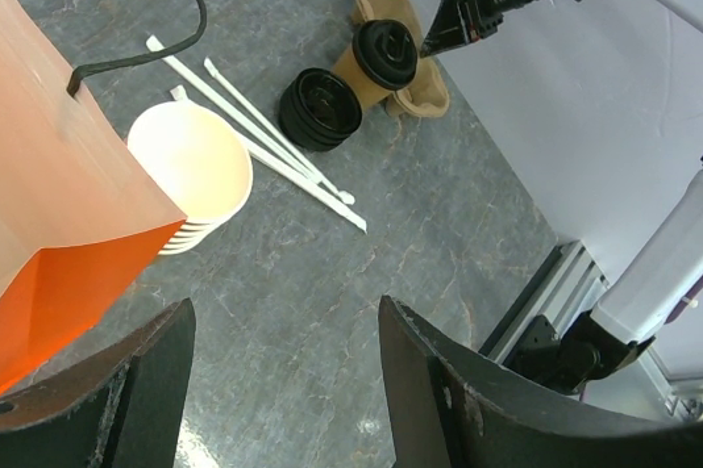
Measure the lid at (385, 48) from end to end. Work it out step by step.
Physical size ≈ 8.0 cm
Endpoints: (385, 20), (385, 87)
Size in the image = 87 - 20 = 67 px
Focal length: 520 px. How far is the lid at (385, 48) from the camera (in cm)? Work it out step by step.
Depth = focal length * physical size / size in the image = 520 * 8.0 / 67 = 62.1 cm
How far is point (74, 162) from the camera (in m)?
0.246
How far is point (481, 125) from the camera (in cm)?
82.7
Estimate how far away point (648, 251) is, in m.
0.525
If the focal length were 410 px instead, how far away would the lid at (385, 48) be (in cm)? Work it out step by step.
Depth = focal length * physical size / size in the image = 410 * 8.0 / 67 = 49.0 cm
